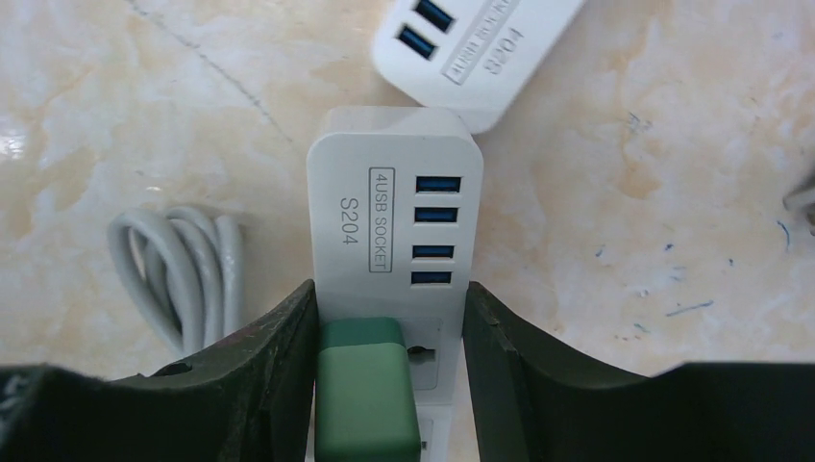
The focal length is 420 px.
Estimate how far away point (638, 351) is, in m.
0.21
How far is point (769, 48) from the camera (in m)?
0.17
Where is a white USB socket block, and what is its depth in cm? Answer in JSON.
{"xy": [394, 156], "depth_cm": 11.1}
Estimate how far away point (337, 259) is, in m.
0.12
